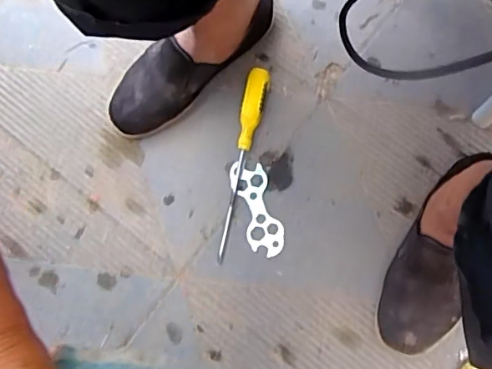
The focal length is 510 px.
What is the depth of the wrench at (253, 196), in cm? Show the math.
Edges: (247, 168), (272, 258)
Actual size across the line of sight ≈ 11.8 cm
Size in pixels = √((272 − 247)² + (258 − 168)²) = 93 px
Distance = focal length × actual size / size in pixels = 510 × 11.8 / 93 = 64.7 cm
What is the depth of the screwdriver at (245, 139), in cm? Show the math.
Edges: (263, 67), (217, 258)
Actual size across the line of sight ≈ 25.0 cm
Size in pixels = √((263 − 217)² + (258 − 67)²) = 196 px
Distance = focal length × actual size / size in pixels = 510 × 25.0 / 196 = 65.1 cm
